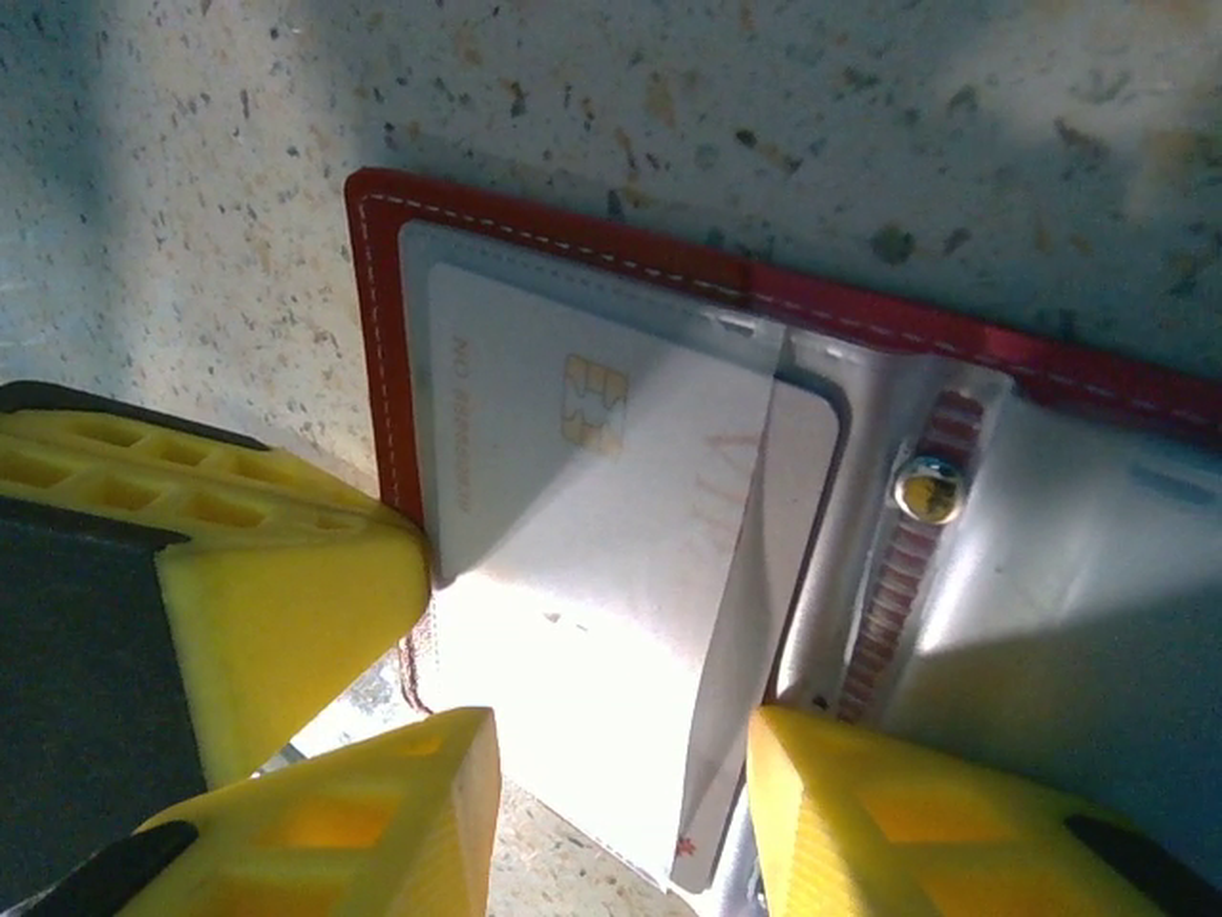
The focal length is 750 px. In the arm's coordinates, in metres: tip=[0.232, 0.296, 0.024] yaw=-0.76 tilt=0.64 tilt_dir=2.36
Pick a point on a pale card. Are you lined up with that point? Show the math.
Pale card: at (594, 554)
Where the gripper would land, going straight down: (665, 702)
Error right in the image ≈ -0.011 m
Error up in the image ≈ 0.020 m
Image right, in the arm's axes = (cos(yaw), sin(yaw)) = (cos(-0.76), sin(-0.76)) = (0.725, -0.689)
Image up, in the arm's axes = (-sin(yaw), cos(yaw)) = (0.689, 0.725)
Move = error right × image right + error up × image up = -0.011 × (0.725, -0.689) + 0.020 × (0.689, 0.725) = (0.006, 0.022) m
Target = tip + move = (0.232, 0.296) + (0.006, 0.022) = (0.238, 0.318) m
Distance to move = √(0.006² + 0.022²) = 0.023 m
Lined up (within 0.02 m)? 0.023 ≥ 0.02, so no
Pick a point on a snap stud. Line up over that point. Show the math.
Snap stud: at (930, 490)
Where the gripper would land, going straight down: (665, 702)
Error right in the image ≈ 0.028 m
Error up in the image ≈ 0.040 m
Image right, in the arm's axes = (cos(yaw), sin(yaw)) = (cos(-0.76), sin(-0.76)) = (0.725, -0.689)
Image up, in the arm's axes = (-sin(yaw), cos(yaw)) = (0.689, 0.725)
Move = error right × image right + error up × image up = 0.028 × (0.725, -0.689) + 0.040 × (0.689, 0.725) = (0.048, 0.010) m
Target = tip + move = (0.232, 0.296) + (0.048, 0.010) = (0.280, 0.306) m
Distance to move = √(0.048² + 0.010²) = 0.049 m
Lined up before the move (within 0.02 m)? 0.049 ≥ 0.02, so no
